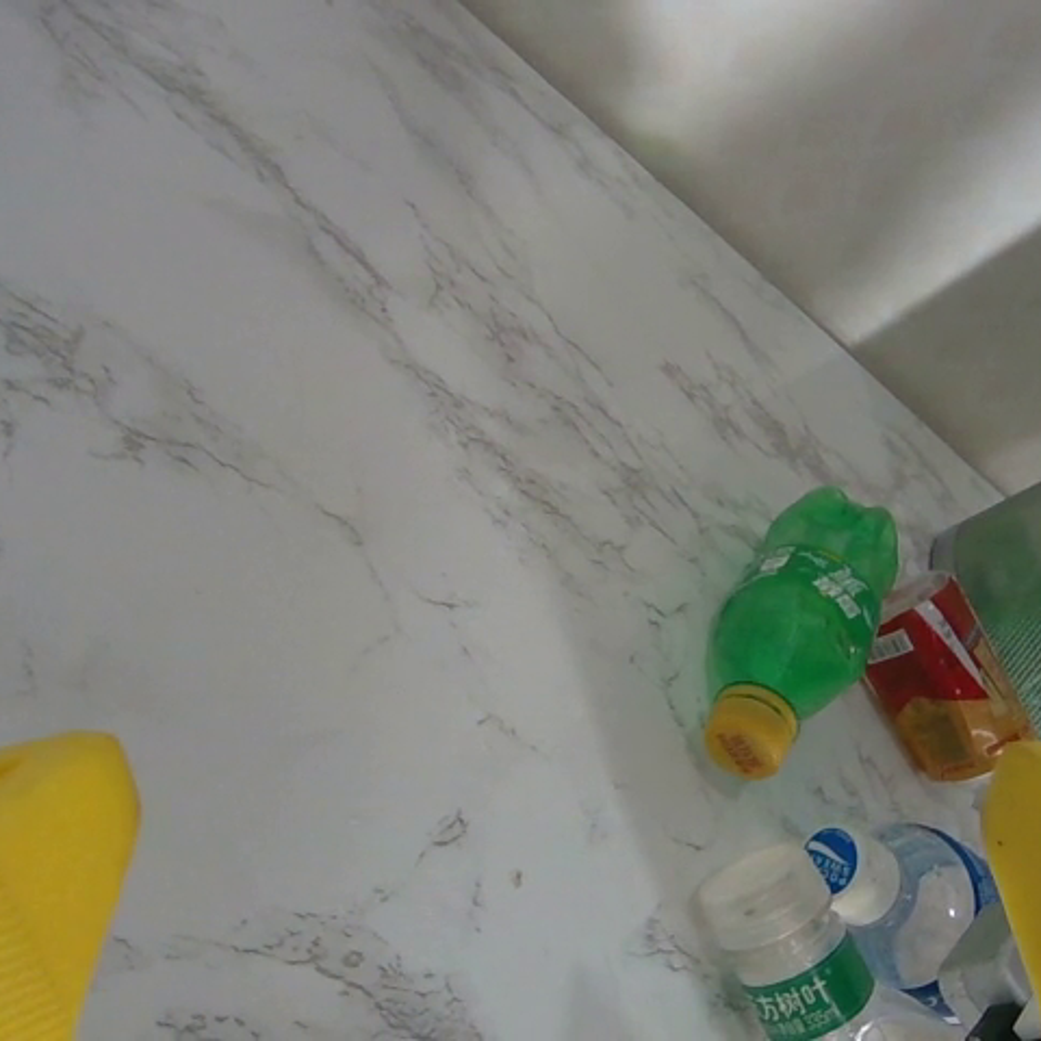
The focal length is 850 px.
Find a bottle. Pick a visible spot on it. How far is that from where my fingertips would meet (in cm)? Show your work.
Where the fingertips would meet: at (558, 781), depth: about 9.5 cm
Bottle: at (792, 638), depth: about 32.7 cm
Ahead = object depth - fingertip depth = 32.7 - 9.5 = 23.2 cm
Right of the fingertips: about 9.3 cm
Down from the fingertips: about 1.7 cm
Distance = sqrt(ahead^2 + right^2 + down^2) = sqrt(23.2^2 + 9.3^2 + 1.7^2) = 25.1 cm
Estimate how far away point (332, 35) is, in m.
0.370
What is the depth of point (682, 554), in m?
0.382
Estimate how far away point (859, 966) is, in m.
0.272
